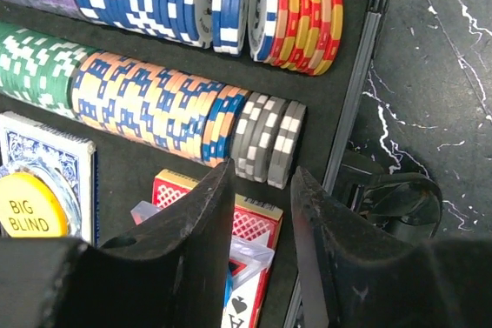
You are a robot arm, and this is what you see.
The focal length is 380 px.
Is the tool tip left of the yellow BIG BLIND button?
no
